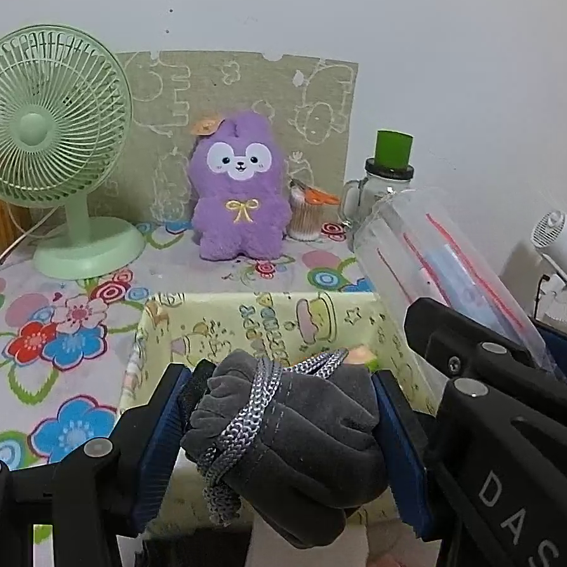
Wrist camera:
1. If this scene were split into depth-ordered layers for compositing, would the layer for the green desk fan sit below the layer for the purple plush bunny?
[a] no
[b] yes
[a] no
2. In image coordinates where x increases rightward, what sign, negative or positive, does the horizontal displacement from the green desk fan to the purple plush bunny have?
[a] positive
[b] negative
[a] positive
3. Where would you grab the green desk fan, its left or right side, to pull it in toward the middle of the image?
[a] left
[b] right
[b] right
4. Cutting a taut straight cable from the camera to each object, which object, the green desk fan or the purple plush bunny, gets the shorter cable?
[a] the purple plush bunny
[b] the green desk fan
[b] the green desk fan
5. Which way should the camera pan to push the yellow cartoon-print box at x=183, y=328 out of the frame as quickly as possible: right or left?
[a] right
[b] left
[a] right
